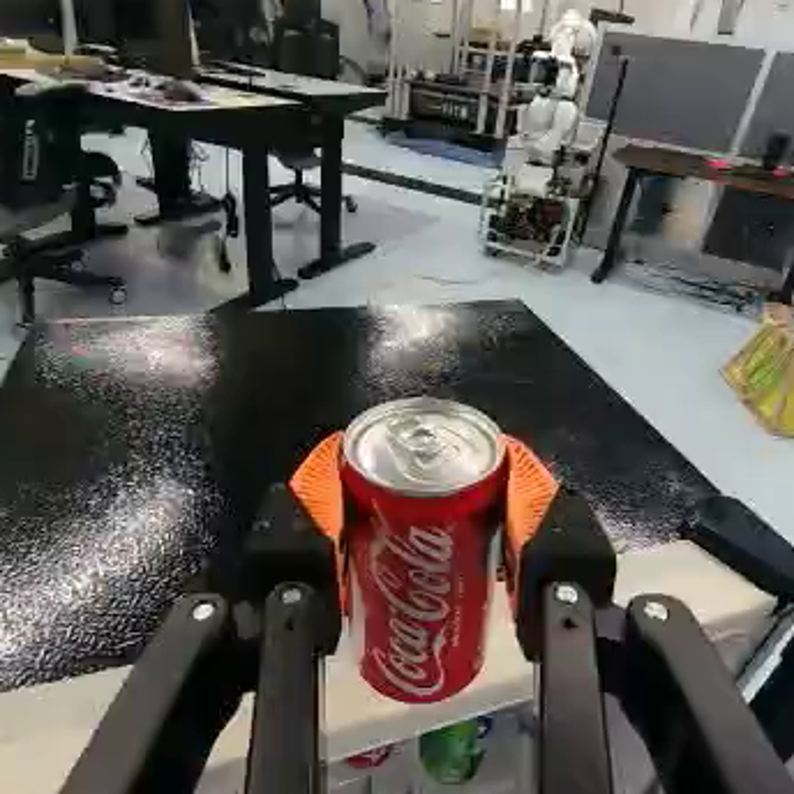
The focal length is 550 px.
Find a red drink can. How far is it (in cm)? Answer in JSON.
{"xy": [421, 455], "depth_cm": 17.5}
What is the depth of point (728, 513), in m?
0.344
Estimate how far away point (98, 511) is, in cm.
31.3
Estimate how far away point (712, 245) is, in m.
3.055
